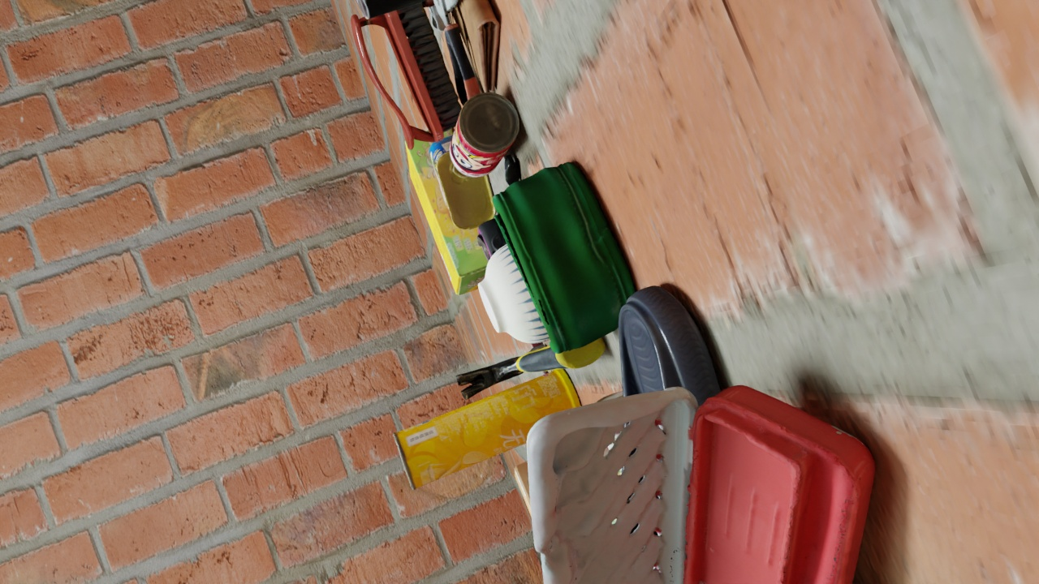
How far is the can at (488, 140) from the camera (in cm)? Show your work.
Opposite edges: (484, 92), (484, 176)
Physical span across the view ≈ 7.9 cm
Span in pixels = 176 − 92 = 84 px
Focal length ≈ 740 px
Distance from the camera = focal length × physical span / span in pixels = 740 × 7.9 / 84 = 69.6 cm
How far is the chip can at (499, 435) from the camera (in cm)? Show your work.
Opposite edges: (403, 462), (577, 393)
Physical span across the view ≈ 21.8 cm
Span in pixels = √((577 − 403)² + (462 − 393)²) = 187 px
Distance from the camera = focal length × physical span / span in pixels = 740 × 21.8 / 187 = 86.3 cm
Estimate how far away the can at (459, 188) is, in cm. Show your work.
Opposite edges: (444, 138), (479, 226)
Physical span across the view ≈ 11.9 cm
Span in pixels = √((479 − 444)² + (226 − 138)²) = 95 px
Distance from the camera = focal length × physical span / span in pixels = 740 × 11.9 / 95 = 92.7 cm
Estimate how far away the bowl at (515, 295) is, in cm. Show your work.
Opposite edges: (495, 250), (535, 344)
Physical span across the view ≈ 11.1 cm
Span in pixels = √((535 − 495)² + (344 − 250)²) = 102 px
Distance from the camera = focal length × physical span / span in pixels = 740 × 11.1 / 102 = 80.5 cm
